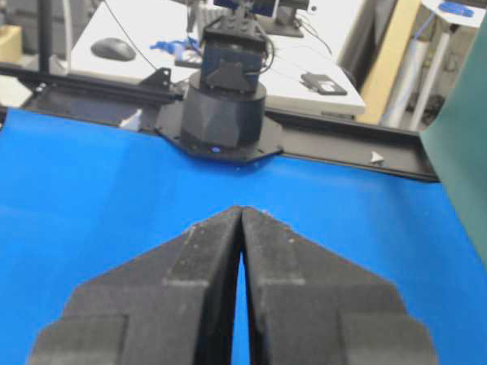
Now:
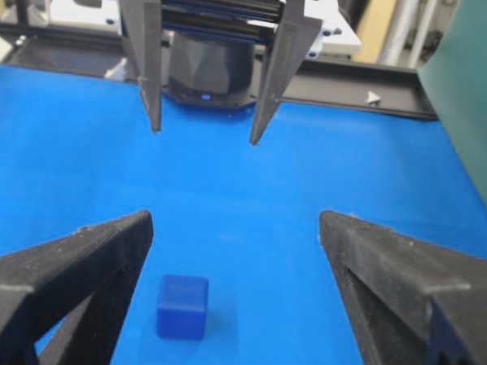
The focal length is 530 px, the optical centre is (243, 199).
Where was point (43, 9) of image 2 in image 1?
[64, 59]
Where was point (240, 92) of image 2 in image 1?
[249, 146]
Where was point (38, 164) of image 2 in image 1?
[51, 206]
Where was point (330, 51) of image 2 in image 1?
[335, 111]
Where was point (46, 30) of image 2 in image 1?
[66, 79]
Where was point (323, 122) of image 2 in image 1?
[328, 179]
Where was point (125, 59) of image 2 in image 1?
[139, 110]
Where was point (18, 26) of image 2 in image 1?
[39, 74]
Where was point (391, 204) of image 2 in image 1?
[392, 262]
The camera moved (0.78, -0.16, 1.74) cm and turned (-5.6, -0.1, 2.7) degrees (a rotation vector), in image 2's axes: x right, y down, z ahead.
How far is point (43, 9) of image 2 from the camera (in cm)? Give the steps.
Same point in image 1: (64, 59)
Lens distortion: small
Corrected for the turn = (64, 59) rotated by (5.6, 0.1, -2.7) degrees = (52, 11)
Disparity in x = 52 - 43 = 9 px, too small to triangulate
Estimated depth ≈ 94.3 cm
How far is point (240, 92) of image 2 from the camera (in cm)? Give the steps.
Same point in image 1: (249, 146)
Lens distortion: small
Corrected for the turn = (249, 146) rotated by (5.6, 0.1, -2.7) degrees = (246, 93)
Disparity in x = 246 - 240 = 6 px, too small to triangulate
Estimated depth ≈ 76.8 cm
